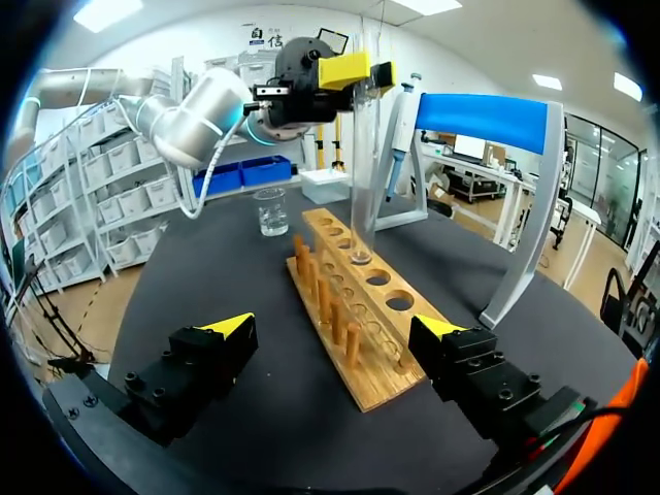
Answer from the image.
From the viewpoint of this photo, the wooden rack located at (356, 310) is 9.1 in away.
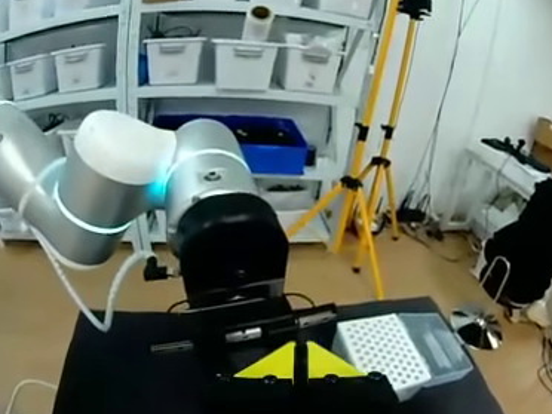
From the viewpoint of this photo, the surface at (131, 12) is 44.6 in away.
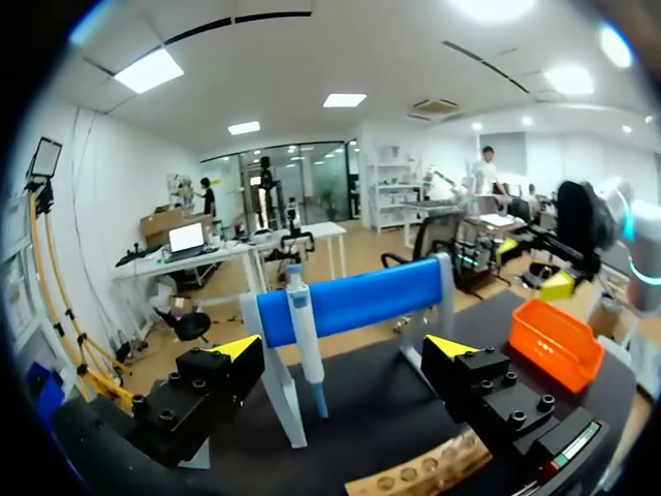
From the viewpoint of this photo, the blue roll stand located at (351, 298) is 10.9 in away.
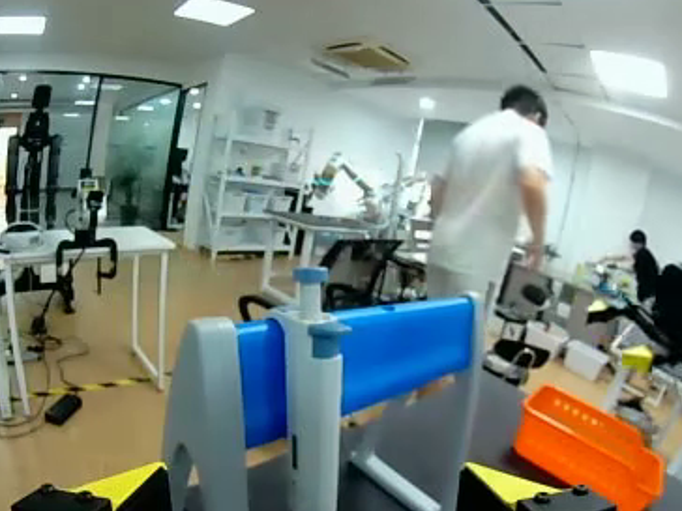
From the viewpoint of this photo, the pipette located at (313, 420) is 7.6 in away.
